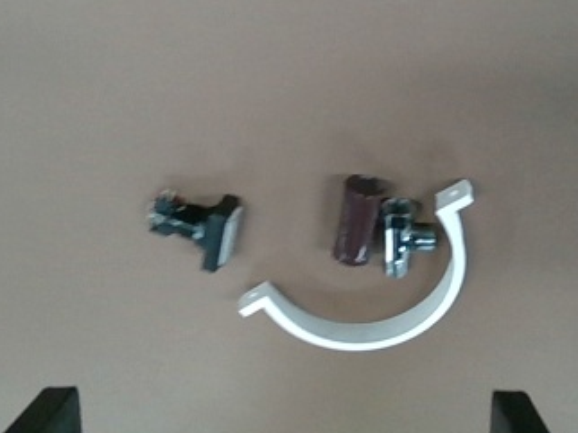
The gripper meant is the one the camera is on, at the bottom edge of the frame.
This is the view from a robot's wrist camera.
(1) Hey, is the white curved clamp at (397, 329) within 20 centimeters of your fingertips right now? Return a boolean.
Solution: false
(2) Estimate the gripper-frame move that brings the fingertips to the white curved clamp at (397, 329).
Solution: right 6.4 centimeters, down 9.9 centimeters, forward 37.4 centimeters
